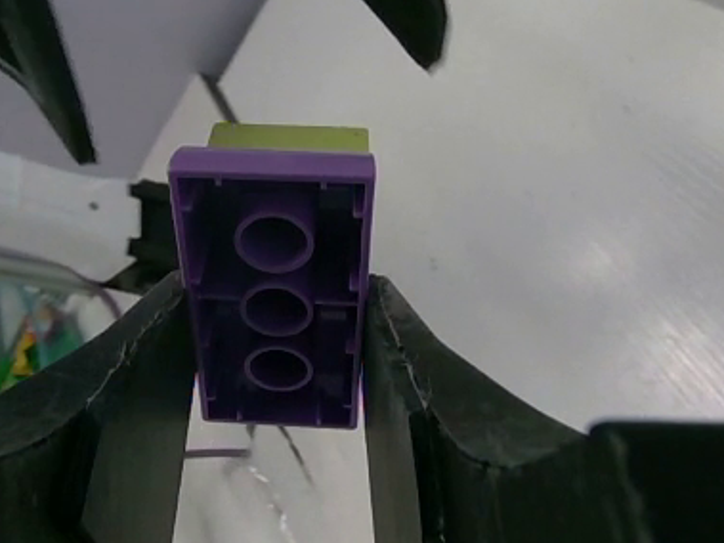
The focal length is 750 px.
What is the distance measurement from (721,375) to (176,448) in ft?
1.044

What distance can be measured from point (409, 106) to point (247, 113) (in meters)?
0.238

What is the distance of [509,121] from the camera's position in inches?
19.23

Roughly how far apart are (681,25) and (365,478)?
0.346m

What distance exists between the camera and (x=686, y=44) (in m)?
0.405

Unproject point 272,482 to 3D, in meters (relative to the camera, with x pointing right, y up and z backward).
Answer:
(-0.073, -0.167, -0.612)

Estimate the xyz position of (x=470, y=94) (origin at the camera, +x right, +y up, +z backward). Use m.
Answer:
(0.075, 0.123, -0.517)

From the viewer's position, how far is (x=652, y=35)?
0.421 meters

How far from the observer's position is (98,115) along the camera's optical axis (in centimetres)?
80.6

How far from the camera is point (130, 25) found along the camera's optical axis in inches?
29.52

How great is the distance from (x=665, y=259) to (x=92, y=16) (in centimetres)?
59.9

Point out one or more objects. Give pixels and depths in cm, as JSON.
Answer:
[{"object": "purple plastic brick", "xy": [274, 312], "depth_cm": 13.6}]

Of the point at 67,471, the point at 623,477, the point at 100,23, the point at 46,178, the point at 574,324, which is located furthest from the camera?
the point at 100,23

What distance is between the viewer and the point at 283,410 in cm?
15.0

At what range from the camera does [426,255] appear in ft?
1.718

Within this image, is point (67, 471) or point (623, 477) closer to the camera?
point (623, 477)

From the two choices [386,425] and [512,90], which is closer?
[386,425]

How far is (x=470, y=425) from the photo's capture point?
77mm
